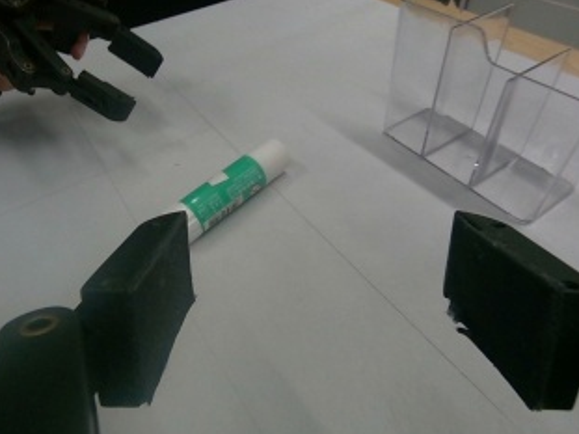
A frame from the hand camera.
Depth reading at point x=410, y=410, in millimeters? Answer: 181
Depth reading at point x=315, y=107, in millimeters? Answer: 349
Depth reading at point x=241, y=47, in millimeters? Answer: 431
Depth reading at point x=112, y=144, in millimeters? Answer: 324
